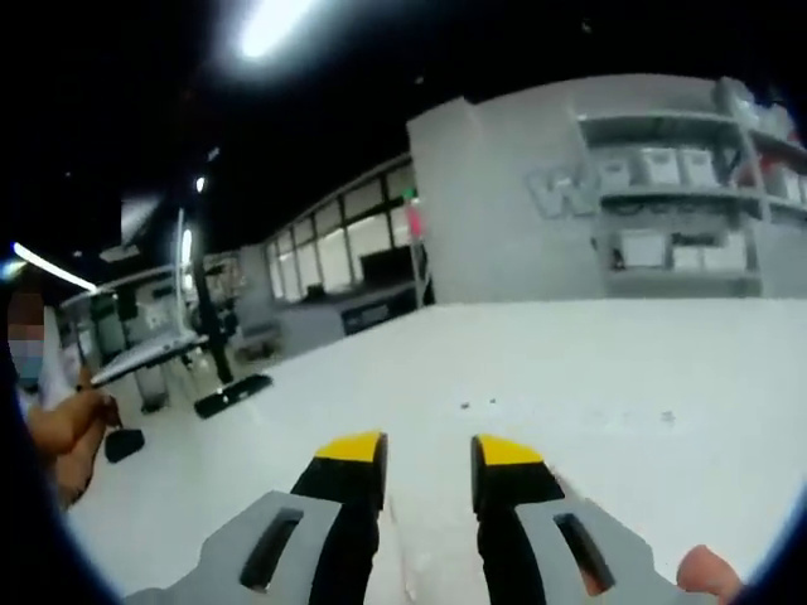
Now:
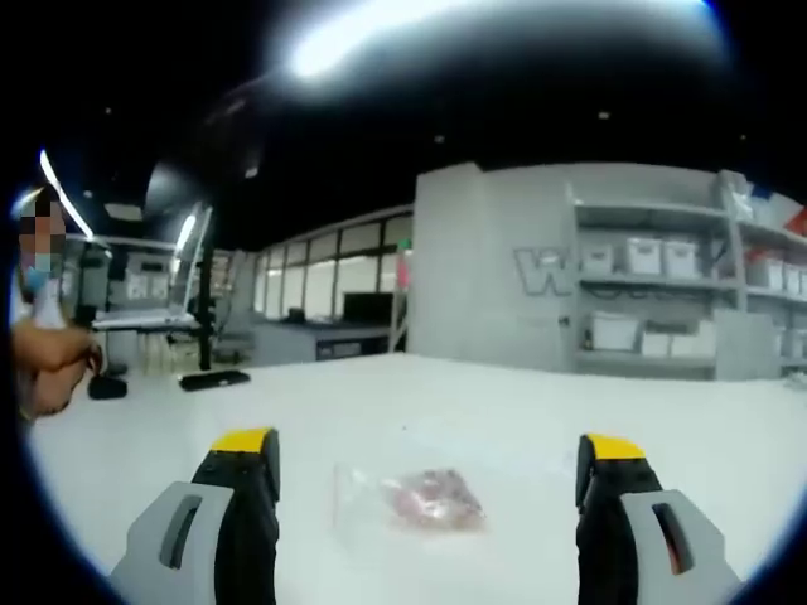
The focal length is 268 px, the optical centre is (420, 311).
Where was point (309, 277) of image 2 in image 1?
[321, 251]
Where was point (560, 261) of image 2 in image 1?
[574, 182]
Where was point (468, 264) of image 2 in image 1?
[480, 199]
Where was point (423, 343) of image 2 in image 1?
[451, 289]
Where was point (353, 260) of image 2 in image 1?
[361, 222]
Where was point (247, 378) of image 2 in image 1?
[269, 381]
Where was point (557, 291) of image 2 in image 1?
[577, 213]
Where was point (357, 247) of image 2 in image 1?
[362, 209]
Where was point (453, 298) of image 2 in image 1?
[472, 237]
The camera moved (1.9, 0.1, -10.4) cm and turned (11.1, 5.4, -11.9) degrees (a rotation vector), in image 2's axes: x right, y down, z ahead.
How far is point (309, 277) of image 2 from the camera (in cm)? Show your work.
In image 1: (321, 251)
Lens distortion: too large to triangulate
Estimated depth ≈ 500.1 cm
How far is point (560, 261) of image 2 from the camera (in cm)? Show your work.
In image 1: (574, 182)
Lens distortion: too large to triangulate
Estimated depth ≈ 288.8 cm
